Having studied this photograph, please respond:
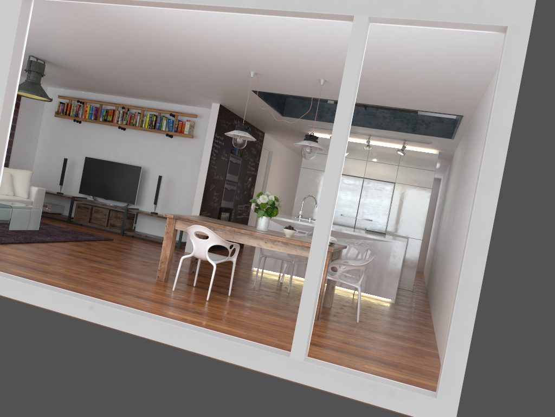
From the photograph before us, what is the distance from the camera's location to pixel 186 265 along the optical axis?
21.8 ft

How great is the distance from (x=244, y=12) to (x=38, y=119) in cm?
777

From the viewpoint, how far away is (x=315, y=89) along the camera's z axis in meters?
5.80

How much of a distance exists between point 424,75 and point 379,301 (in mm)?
3311

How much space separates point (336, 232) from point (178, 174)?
3.33 meters

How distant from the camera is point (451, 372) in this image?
2.74m

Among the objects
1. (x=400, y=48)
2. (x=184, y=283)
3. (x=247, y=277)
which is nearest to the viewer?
(x=400, y=48)

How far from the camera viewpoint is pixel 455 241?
4.84 metres

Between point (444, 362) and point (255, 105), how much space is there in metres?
5.58

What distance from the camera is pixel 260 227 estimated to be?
537 cm

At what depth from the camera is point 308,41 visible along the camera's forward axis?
13.8ft

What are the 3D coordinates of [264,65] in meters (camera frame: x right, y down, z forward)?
(-0.14, -1.54, 5.22)

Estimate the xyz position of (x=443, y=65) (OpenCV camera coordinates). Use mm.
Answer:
(1434, -1237, 4163)

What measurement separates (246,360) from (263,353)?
13 centimetres

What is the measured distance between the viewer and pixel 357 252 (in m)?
6.85

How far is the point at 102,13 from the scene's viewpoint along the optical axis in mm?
4481

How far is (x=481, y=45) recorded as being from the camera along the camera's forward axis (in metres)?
3.60

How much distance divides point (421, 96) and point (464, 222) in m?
1.66

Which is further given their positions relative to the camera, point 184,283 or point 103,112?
point 103,112

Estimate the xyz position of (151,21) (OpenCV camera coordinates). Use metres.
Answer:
(-1.17, -1.73, 4.47)

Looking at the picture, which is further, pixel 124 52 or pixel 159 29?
pixel 124 52

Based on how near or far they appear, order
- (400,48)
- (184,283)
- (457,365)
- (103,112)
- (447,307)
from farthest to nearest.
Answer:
(103,112) → (184,283) → (447,307) → (400,48) → (457,365)

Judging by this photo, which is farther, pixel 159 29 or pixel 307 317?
pixel 159 29
